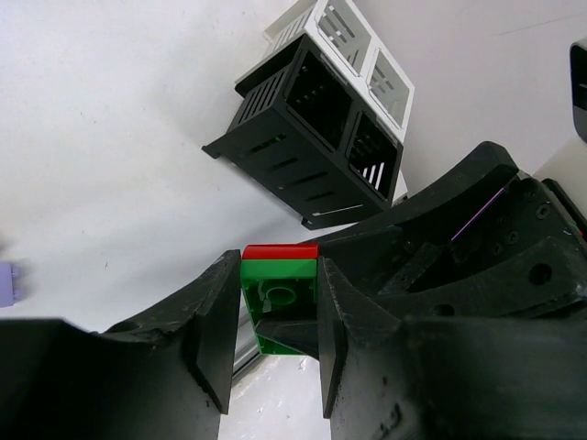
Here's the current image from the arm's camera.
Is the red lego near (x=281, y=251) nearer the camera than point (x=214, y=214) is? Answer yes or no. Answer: Yes
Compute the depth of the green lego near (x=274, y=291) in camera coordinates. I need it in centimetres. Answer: Around 16.0 cm
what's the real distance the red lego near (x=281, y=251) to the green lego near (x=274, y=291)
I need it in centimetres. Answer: Around 2.0 cm
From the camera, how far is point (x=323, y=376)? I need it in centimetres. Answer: Around 10.8 cm
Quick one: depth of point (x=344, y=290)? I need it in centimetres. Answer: Around 10.2 cm
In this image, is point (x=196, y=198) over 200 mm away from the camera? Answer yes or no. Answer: Yes
